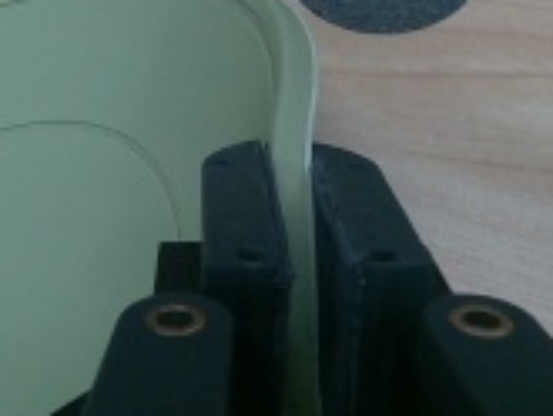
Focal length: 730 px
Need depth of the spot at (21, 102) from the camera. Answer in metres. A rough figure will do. roughly 0.17 metres
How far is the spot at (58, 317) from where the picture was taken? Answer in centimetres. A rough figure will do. roughly 14 centimetres
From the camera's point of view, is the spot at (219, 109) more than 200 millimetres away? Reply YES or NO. NO
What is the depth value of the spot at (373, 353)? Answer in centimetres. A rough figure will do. roughly 8 centimetres
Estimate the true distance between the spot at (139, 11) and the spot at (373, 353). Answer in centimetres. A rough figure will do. roughly 11 centimetres
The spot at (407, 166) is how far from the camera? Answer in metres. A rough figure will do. roughly 0.16 metres
